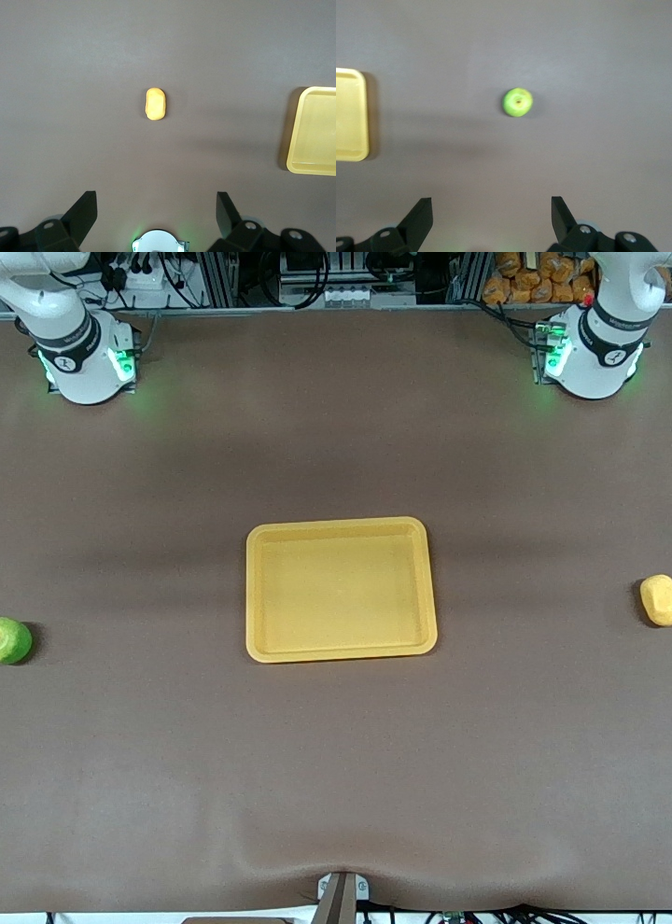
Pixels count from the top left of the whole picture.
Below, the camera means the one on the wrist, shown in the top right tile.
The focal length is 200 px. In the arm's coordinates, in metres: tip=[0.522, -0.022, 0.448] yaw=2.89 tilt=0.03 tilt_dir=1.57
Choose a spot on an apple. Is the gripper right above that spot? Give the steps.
Apple: pixel (518, 101)
Going straight down, the gripper lands at: (498, 124)
Offset right in the picture ≈ 0.051 m
Offset up in the picture ≈ 0.070 m
Picture right, in the arm's axes = (cos(yaw), sin(yaw)) = (cos(2.89), sin(2.89)) = (-0.969, 0.249)
Picture up, in the arm's axes = (-sin(yaw), cos(yaw)) = (-0.249, -0.969)
Move = offset right × picture right + offset up × picture up = 0.051 × (-0.969, 0.249) + 0.070 × (-0.249, -0.969) = (-0.067, -0.055) m
New position = tip + move = (0.522, -0.022) + (-0.067, -0.055) = (0.455, -0.077) m
Distance to move = √((-0.067)² + (-0.055)²) = 0.087 m
Lined up (within 0.02 m)? 0.087 ≥ 0.02, so no
